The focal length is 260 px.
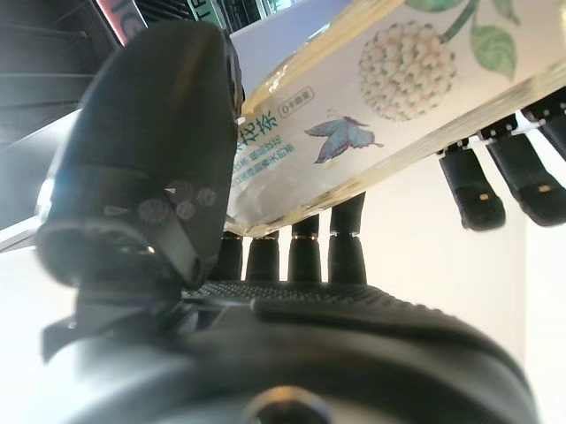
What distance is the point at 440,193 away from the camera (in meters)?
0.273

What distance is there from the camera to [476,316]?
32.0cm

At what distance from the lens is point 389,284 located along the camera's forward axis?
0.331 meters

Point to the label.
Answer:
[371, 98]

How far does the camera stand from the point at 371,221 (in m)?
0.303
